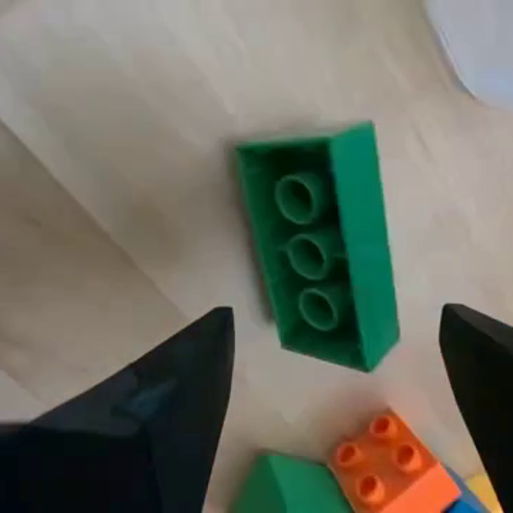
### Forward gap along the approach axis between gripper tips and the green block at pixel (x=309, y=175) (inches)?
Something like 0.7 in.

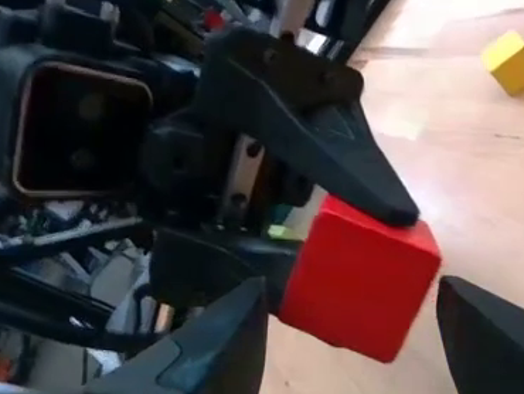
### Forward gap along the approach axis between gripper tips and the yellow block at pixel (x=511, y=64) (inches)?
Something like 10.0 in.

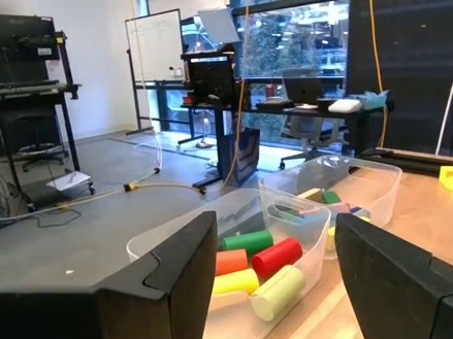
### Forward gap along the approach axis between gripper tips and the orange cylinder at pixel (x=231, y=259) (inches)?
Something like 8.9 in.

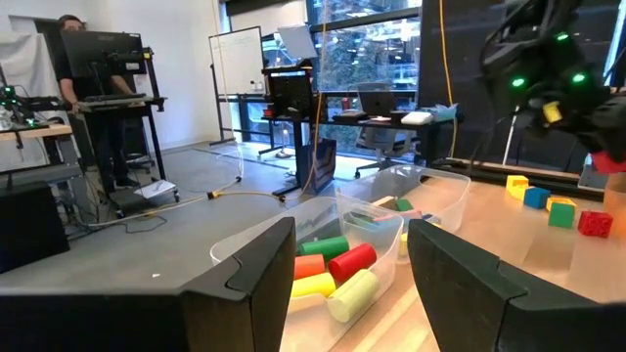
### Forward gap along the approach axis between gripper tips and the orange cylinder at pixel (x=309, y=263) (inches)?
Something like 8.9 in.

